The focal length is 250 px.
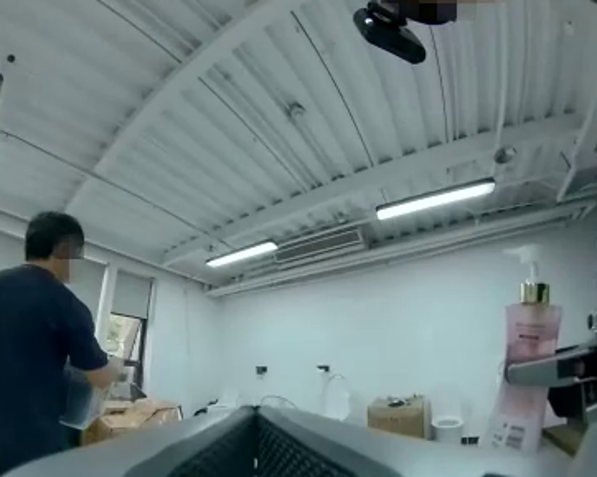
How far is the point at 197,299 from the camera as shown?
439.4 cm

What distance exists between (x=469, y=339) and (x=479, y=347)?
0.538ft

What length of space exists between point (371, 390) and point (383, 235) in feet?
7.35

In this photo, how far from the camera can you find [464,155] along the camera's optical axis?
2.09 meters

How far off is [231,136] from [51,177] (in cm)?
199.5

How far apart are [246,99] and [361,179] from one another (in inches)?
51.22

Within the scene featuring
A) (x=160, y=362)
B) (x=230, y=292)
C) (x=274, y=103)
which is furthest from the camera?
(x=230, y=292)

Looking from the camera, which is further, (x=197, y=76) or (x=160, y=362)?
(x=160, y=362)

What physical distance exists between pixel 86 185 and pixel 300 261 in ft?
9.43

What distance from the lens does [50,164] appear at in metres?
1.72

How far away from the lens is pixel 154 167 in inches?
83.93

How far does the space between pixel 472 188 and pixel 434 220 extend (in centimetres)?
129.7

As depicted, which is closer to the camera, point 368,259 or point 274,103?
point 274,103

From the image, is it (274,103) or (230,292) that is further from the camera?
(230,292)

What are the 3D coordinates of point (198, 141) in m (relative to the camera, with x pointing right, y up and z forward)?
(-0.812, 0.853, 1.979)

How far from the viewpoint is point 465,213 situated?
10.857ft

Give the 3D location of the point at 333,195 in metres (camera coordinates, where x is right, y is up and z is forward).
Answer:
(0.358, 0.432, 2.558)

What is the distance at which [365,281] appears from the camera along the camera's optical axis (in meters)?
3.72

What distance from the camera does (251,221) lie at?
295.8 centimetres

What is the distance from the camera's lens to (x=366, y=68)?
158.9 cm

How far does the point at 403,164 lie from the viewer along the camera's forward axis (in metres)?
2.33

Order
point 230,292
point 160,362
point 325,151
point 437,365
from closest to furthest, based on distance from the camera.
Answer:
point 325,151, point 437,365, point 160,362, point 230,292

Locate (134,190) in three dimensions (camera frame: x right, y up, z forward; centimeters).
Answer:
(-173.5, 58.0, 234.2)
